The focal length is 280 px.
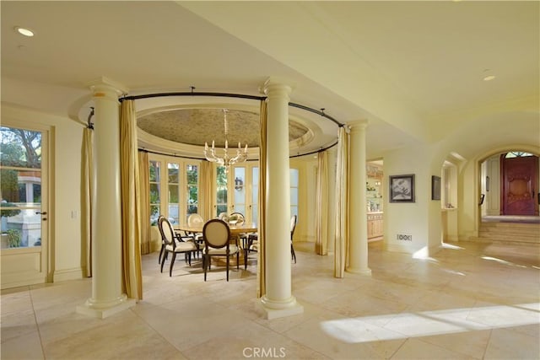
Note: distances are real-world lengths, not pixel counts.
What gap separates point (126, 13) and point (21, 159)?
11.8ft

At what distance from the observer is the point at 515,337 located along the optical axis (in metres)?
2.50

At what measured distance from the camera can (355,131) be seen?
454 centimetres

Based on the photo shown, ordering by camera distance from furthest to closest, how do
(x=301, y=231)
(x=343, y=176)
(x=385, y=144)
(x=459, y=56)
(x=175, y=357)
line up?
1. (x=301, y=231)
2. (x=385, y=144)
3. (x=343, y=176)
4. (x=459, y=56)
5. (x=175, y=357)

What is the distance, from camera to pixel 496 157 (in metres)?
13.1

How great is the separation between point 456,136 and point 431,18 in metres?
4.01

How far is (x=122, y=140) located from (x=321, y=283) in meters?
3.28

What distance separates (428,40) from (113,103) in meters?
3.63

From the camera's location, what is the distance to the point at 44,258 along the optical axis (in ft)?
13.8

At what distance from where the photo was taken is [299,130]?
20.1 feet

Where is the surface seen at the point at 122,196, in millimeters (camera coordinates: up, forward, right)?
(-196, 3238, -1710)

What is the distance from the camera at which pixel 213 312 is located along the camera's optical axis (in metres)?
3.04

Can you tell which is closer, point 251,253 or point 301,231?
point 251,253

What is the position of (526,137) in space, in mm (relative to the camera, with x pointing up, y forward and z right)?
(1015, 6711, 6184)

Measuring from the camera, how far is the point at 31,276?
4086 millimetres

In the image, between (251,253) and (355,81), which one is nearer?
(355,81)

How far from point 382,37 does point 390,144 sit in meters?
3.37

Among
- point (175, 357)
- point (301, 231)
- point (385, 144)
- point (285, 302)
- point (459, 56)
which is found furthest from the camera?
point (301, 231)

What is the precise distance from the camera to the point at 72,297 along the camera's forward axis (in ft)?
11.6

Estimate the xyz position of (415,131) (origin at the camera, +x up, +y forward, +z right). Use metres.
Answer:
(0.94, 5.35, 2.79)

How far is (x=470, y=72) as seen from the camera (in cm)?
398

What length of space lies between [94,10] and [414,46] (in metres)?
3.28
